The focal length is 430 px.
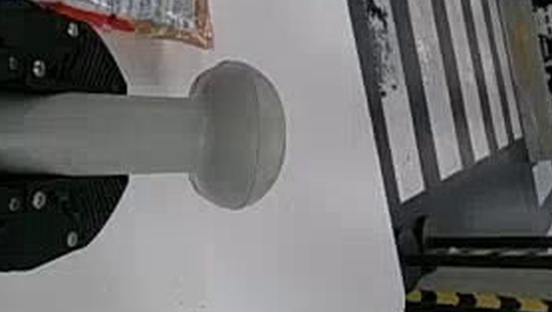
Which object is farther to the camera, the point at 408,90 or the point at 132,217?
the point at 408,90

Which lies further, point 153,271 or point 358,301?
point 358,301

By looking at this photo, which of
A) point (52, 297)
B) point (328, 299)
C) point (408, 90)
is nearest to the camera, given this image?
point (52, 297)

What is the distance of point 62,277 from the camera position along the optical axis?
0.28 metres

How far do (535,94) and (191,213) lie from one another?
22.762 ft

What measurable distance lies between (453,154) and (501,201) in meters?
1.31

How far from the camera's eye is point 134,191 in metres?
0.33

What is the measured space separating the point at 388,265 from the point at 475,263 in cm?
173.1

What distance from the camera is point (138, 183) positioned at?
0.33m

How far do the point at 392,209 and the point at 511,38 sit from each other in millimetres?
4834

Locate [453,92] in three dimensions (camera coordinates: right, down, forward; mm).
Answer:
(1471, -532, 3602)

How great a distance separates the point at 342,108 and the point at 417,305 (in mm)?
1188

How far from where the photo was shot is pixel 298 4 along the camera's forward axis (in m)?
0.54

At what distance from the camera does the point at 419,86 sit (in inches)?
117.69

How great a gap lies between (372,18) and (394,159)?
840 millimetres

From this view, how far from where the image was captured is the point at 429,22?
3352mm

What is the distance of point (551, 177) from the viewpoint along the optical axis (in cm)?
701.3

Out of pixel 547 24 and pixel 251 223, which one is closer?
pixel 251 223

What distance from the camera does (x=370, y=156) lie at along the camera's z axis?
63.9cm

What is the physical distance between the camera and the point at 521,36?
20.064 feet

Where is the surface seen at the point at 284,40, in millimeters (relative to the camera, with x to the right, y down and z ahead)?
(10, -138, 508)

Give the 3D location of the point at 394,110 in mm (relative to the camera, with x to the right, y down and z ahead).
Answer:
(704, -277, 2596)

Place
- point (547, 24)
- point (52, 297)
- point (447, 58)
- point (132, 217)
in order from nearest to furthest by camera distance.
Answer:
1. point (52, 297)
2. point (132, 217)
3. point (447, 58)
4. point (547, 24)
